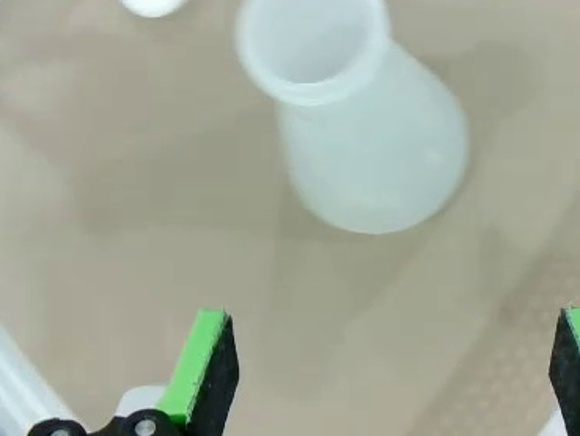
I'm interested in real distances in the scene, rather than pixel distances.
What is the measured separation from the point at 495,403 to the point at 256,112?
8.94 inches

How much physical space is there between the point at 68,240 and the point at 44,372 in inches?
3.88

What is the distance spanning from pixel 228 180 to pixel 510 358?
199 mm

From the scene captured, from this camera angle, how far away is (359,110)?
18.5 cm

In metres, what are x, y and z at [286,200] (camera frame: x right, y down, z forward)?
(-0.002, -0.010, 0.344)

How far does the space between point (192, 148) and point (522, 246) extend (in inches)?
8.37

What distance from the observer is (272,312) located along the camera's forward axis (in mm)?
339

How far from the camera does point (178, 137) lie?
368 mm

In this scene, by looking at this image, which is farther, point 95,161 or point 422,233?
point 95,161

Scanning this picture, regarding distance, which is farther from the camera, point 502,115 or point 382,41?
point 502,115

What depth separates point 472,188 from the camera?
31.4 centimetres

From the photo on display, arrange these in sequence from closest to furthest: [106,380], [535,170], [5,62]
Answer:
[535,170], [106,380], [5,62]

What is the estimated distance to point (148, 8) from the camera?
0.376m

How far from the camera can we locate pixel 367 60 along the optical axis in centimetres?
16.6

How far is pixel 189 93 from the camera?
1.212ft

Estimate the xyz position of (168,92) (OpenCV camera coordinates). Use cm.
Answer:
(-8.3, -8.3, 37.4)

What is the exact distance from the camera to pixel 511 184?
30.8cm

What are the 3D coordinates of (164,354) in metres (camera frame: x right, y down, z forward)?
(-0.082, 0.088, 0.356)

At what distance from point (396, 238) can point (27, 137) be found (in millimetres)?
286

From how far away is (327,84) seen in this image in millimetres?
168

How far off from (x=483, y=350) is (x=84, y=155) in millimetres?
293

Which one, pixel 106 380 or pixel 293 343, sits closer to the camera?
pixel 293 343

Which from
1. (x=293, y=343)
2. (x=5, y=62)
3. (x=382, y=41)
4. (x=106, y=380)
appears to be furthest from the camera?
(x=5, y=62)
